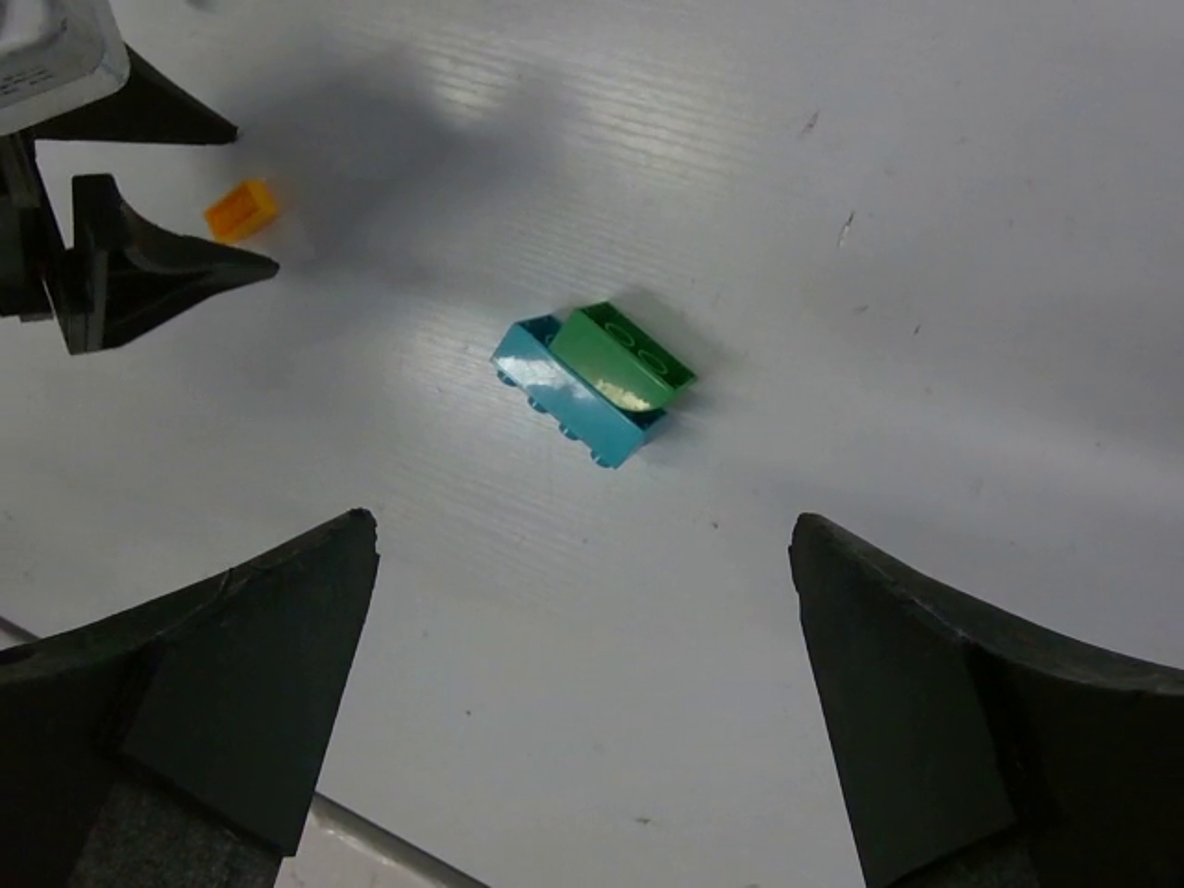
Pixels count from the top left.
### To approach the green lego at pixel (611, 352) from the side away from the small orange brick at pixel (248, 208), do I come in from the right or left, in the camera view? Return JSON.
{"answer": "right"}

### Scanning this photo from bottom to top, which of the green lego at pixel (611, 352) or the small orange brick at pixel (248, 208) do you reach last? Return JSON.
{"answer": "the small orange brick"}

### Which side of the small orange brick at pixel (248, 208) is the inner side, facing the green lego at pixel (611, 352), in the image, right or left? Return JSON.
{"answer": "right"}

